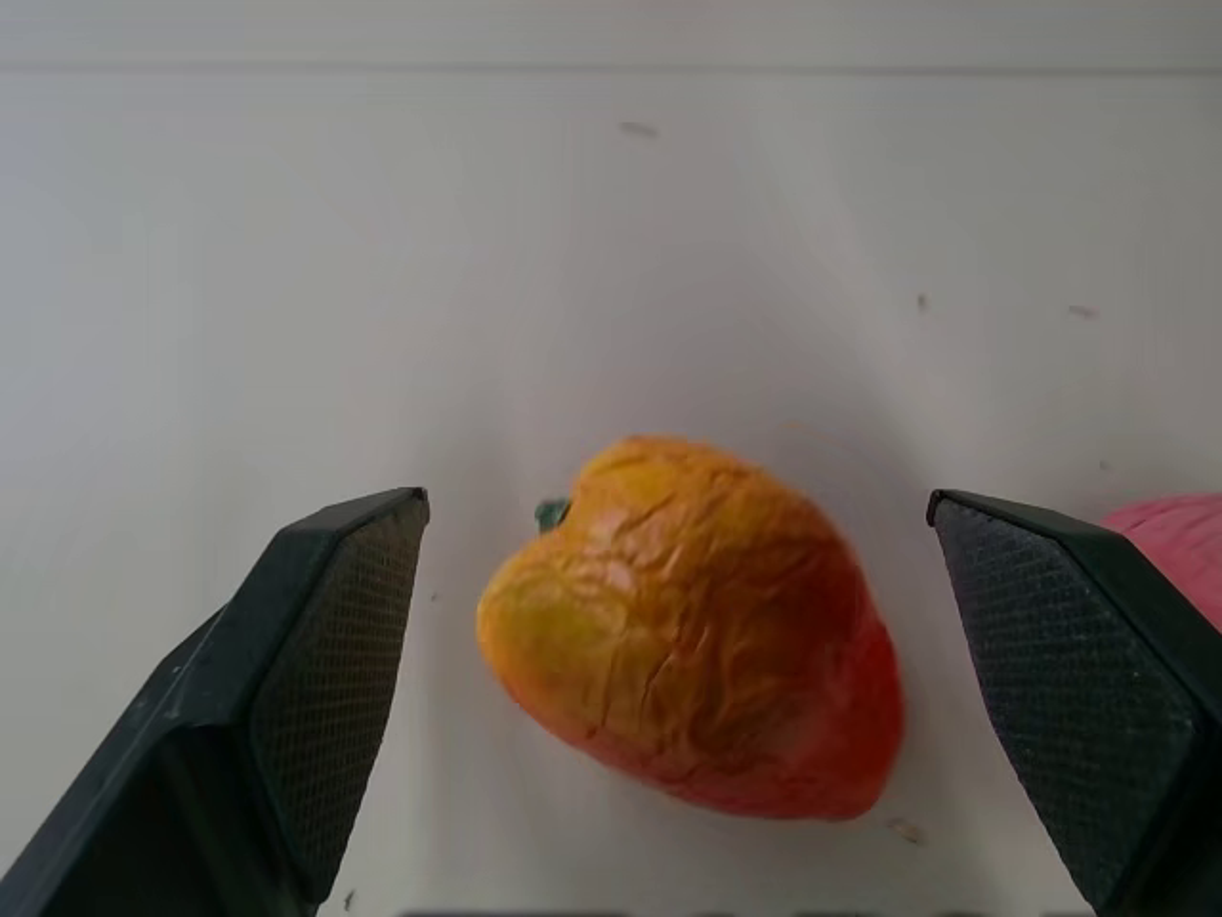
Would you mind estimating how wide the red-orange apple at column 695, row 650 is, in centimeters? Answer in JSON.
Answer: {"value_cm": 4.5}
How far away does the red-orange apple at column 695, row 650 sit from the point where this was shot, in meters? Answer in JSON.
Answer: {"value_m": 0.097}
